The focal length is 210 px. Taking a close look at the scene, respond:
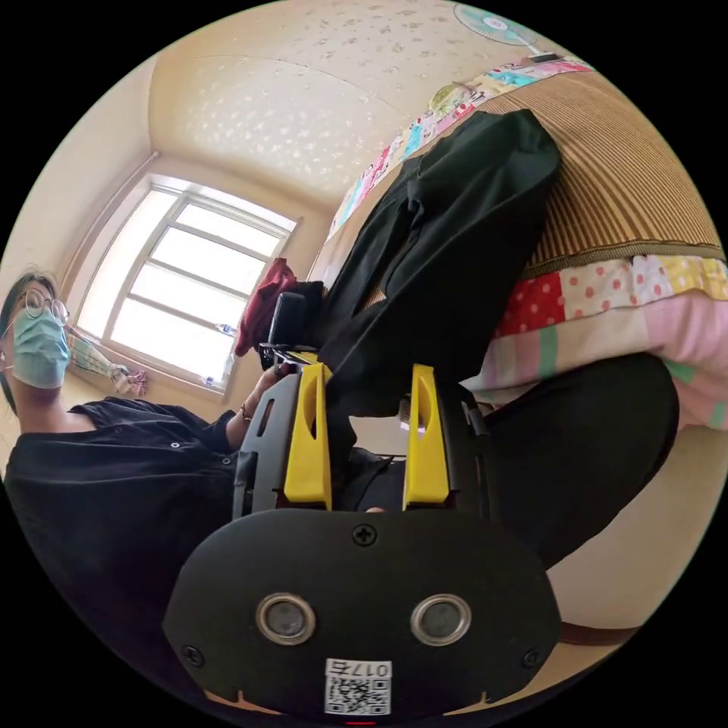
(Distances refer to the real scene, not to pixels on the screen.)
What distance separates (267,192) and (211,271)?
98.3 cm

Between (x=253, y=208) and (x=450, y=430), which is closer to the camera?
(x=450, y=430)

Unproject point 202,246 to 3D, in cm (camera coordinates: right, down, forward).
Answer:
(-157.0, -121.0, 148.8)

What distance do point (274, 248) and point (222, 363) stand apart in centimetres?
119.2

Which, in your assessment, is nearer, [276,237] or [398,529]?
[398,529]

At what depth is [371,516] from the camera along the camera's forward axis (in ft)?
0.158

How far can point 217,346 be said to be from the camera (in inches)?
62.61

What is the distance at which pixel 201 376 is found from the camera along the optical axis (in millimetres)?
1532

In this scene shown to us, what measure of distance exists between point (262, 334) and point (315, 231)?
1687 mm

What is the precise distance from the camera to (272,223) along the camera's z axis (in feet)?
5.627

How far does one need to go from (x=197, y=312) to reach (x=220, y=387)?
0.716 meters

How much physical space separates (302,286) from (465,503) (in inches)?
30.27

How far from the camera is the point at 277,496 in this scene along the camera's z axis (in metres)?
0.057

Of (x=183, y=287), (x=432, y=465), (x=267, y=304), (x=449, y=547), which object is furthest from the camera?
(x=183, y=287)

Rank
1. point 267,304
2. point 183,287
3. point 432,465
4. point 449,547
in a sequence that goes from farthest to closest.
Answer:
point 183,287
point 267,304
point 432,465
point 449,547

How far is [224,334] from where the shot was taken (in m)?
1.614

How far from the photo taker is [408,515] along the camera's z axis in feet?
0.159

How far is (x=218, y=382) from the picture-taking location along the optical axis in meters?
1.585

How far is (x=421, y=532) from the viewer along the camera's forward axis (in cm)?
4.4

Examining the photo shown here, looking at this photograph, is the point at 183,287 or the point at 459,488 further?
the point at 183,287

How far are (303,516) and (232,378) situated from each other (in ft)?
6.285

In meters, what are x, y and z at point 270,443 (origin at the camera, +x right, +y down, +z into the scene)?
(-0.036, 0.027, 0.073)

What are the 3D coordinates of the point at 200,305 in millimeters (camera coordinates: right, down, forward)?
(-1467, -587, 1523)
